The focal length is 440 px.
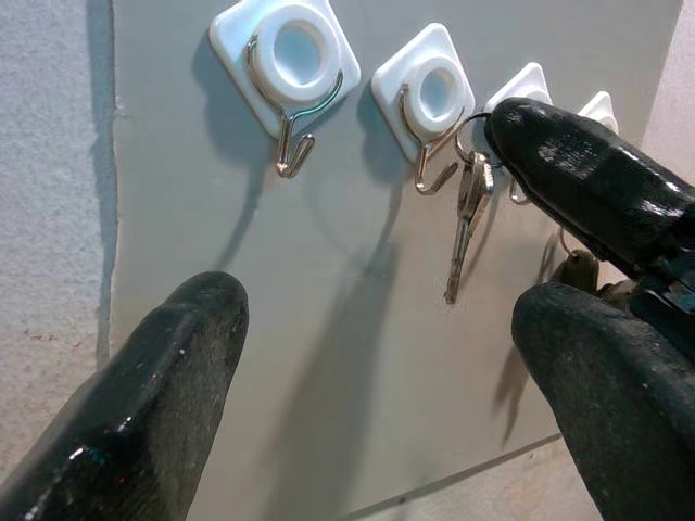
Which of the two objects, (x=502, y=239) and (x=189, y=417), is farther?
(x=502, y=239)

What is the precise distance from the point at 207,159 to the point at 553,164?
10.9 centimetres

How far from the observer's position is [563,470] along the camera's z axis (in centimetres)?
31.9

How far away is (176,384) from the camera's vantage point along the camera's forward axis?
0.06 m

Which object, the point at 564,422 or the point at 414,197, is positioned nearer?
the point at 564,422

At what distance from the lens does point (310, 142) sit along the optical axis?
0.14 meters

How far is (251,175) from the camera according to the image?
0.470 ft

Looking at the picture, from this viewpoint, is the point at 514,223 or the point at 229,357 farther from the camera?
the point at 514,223

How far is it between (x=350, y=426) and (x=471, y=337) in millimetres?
75

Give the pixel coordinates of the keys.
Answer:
(466, 216)

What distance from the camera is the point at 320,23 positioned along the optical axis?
5.46 inches

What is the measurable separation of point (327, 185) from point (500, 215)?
0.10 meters

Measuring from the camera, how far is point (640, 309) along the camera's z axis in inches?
5.03

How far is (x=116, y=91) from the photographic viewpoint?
12.0 centimetres

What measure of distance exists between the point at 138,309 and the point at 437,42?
143 millimetres

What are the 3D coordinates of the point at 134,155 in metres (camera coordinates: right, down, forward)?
(-0.062, -0.029, 0.126)

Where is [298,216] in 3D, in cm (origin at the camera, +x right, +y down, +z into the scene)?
(-1.9, -1.5, 15.6)

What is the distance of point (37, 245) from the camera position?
0.12 m
